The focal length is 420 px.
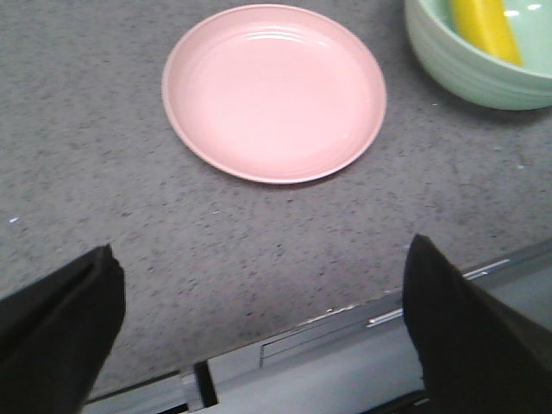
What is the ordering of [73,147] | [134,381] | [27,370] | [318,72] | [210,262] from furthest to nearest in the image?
1. [318,72]
2. [73,147]
3. [210,262]
4. [134,381]
5. [27,370]

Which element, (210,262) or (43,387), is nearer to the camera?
(43,387)

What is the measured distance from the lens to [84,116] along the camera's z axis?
1.274 ft

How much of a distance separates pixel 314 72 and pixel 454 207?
18.0cm

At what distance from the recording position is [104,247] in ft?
0.31

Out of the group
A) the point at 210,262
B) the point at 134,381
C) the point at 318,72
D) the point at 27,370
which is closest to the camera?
the point at 27,370

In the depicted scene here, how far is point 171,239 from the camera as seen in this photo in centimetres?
34.0

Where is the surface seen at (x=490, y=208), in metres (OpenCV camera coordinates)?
(0.182, 0.017, 0.363)

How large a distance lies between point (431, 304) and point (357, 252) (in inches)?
9.89

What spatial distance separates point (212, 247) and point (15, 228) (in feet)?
0.52

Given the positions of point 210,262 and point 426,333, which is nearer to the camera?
point 426,333

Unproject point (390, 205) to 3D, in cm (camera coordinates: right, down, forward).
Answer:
(9.7, 1.5, 36.0)

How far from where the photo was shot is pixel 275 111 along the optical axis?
1.295 feet

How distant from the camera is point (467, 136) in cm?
39.5

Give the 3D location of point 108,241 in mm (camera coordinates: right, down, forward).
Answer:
(-134, 43, 337)

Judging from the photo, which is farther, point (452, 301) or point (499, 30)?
point (499, 30)

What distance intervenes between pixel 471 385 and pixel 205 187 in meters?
0.30

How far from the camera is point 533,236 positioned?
1.157 ft

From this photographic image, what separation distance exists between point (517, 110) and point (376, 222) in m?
0.19

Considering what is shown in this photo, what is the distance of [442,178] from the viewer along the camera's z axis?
1.227ft

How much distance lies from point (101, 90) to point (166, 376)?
263mm

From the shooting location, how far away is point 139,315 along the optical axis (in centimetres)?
31.3

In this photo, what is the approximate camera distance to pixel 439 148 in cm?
38.7
